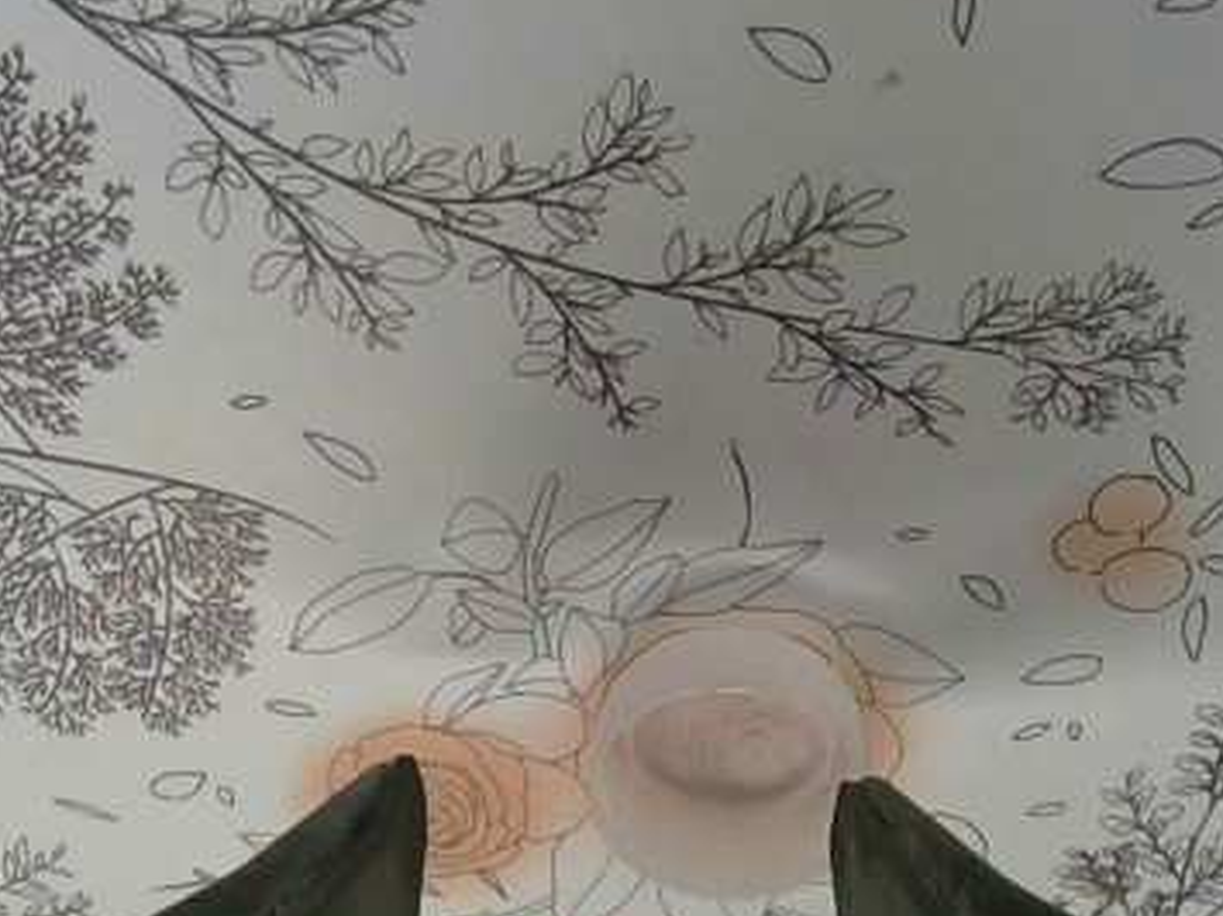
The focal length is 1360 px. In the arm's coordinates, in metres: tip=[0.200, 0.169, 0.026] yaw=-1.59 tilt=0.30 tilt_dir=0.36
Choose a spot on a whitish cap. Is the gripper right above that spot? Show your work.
Whitish cap: pixel (725, 745)
Where the gripper would land: (642, 705)
Offset right in the image ≈ 0.010 m
Offset up in the image ≈ -0.006 m
Image right, in the arm's axes = (cos(yaw), sin(yaw)) = (cos(-1.59), sin(-1.59)) = (-0.019, -1.000)
Image up, in the arm's axes = (-sin(yaw), cos(yaw)) = (1.000, -0.019)
Move = offset right · image right + offset up · image up = 0.010 · (-0.019, -1.000) + (-0.006) · (1.000, -0.019) = (-0.006, -0.010) m
Target = tip + move = (0.200, 0.169) + (-0.006, -0.010) = (0.194, 0.159) m
Length of the move = √((-0.006)² + (-0.010)²) = 0.012 m
Lined up (within 0.02 m)? 0.012 < 0.02, so yes
